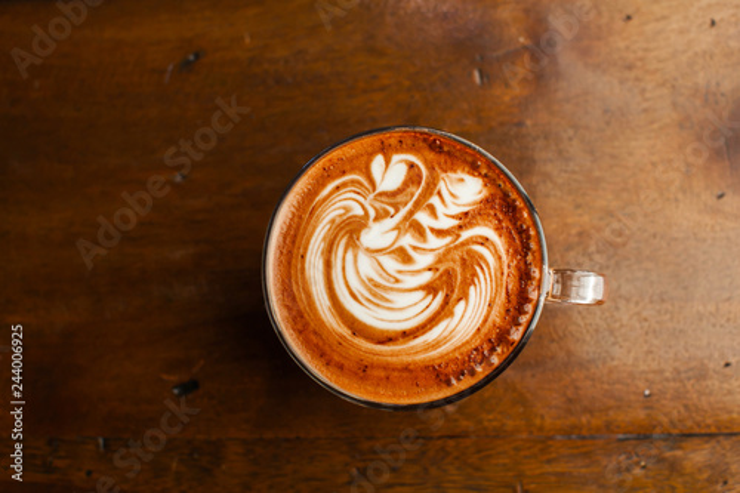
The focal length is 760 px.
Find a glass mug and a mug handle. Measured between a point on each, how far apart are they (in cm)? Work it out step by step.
Glass mug: at (546, 289), depth ≈ 27.6 cm
Mug handle: at (576, 287), depth ≈ 27.4 cm
Offset across the image ≈ 1.0 cm
Depth offset = 27.6 - 27.4 = 0.2 cm
Straight-line distance = √(offset across the image² + depth offset²) = √(1.0² + 0.2²) = 1.0 cm
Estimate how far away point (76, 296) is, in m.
0.318
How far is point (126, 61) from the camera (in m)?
0.325
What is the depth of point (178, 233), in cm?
31.7
